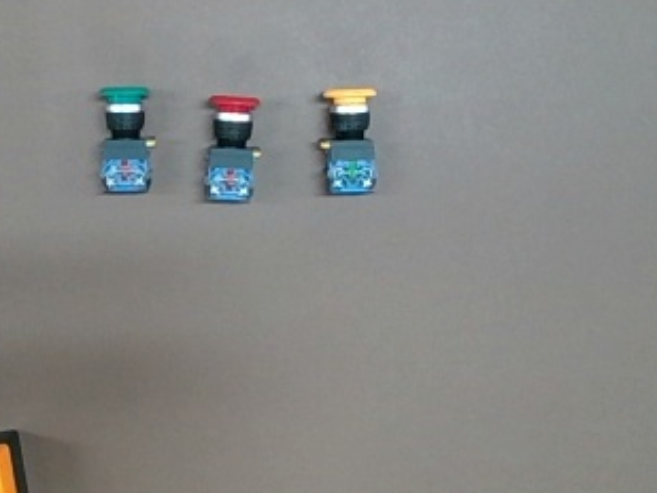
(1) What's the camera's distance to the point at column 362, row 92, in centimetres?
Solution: 60.7
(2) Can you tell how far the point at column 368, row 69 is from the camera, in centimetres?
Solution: 63.0
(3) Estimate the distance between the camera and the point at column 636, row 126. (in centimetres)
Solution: 66.1
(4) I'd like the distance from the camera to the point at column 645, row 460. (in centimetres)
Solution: 70.3
